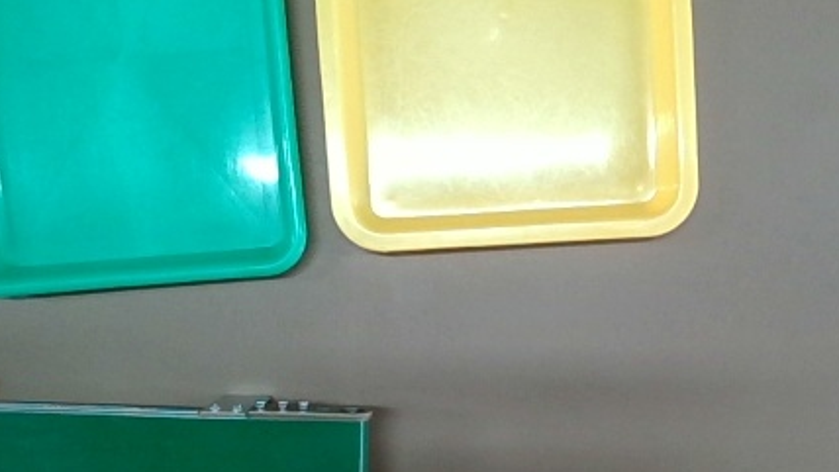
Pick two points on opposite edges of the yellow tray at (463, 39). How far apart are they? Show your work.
True span ≈ 26.3 cm
Endpoints: (319, 47), (690, 29)
Apparent span = √((690 − 319)² + (47 − 29)²) = 371 px
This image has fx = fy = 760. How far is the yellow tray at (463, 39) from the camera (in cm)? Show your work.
Distance = focal length × true span / apparent span = 760 × 26.3 / 371 = 53.9 cm
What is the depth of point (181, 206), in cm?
56.3
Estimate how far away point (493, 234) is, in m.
0.550
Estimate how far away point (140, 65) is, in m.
0.554
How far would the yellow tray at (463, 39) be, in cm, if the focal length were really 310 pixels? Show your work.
Distance = focal length × true span / apparent span = 310 × 26.3 / 371 = 22.0 cm
